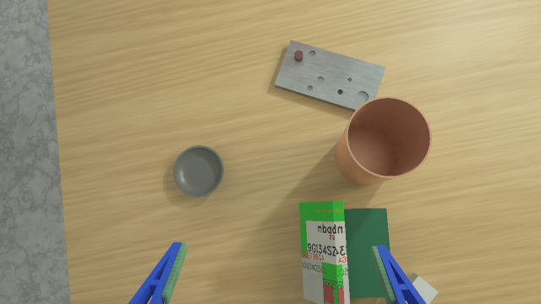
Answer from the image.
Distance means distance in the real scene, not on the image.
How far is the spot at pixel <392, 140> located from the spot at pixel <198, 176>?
29.2 cm.
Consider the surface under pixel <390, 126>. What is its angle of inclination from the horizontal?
90°.
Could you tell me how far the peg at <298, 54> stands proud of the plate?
1.1 cm.
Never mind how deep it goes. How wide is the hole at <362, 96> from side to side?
1.8 cm.
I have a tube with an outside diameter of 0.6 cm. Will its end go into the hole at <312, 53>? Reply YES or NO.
YES.
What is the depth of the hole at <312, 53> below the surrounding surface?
0.4 cm.
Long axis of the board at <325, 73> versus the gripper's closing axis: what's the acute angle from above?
19°.
